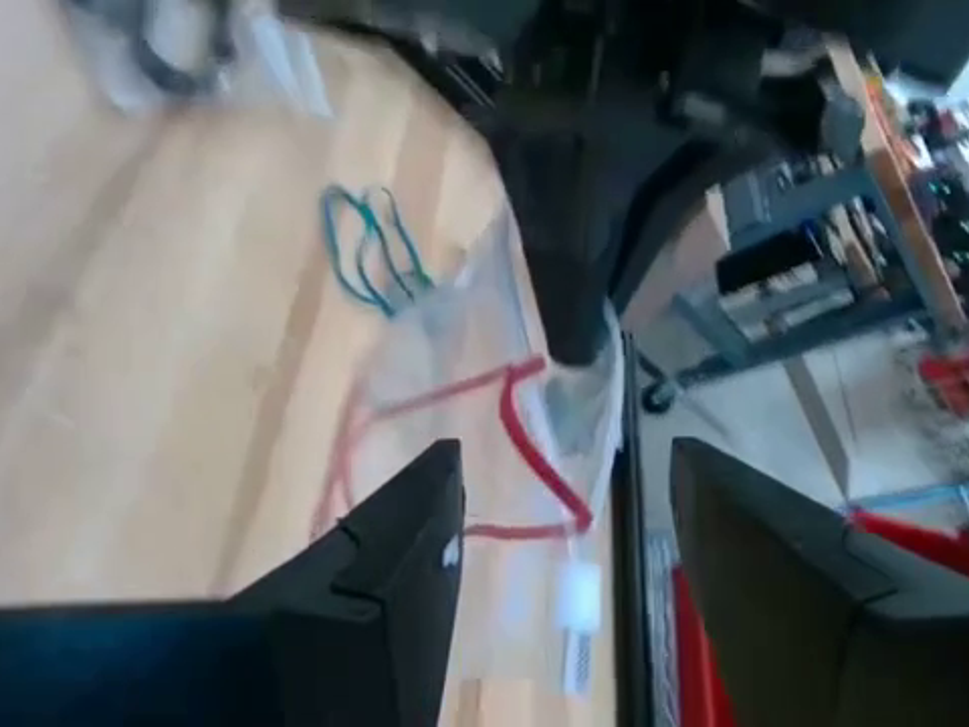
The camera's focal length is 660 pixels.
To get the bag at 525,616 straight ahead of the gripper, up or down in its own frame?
down

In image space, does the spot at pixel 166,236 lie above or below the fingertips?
above

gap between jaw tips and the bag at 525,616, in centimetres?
35 centimetres

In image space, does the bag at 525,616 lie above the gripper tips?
no

